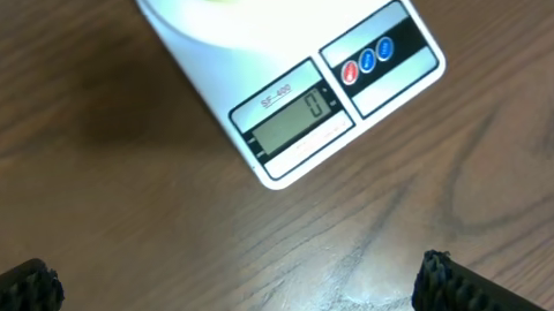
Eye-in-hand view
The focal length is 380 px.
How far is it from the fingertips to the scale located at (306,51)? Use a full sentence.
From the fingertips, the distance to the scale located at (306,51) comes to 7.3 inches.

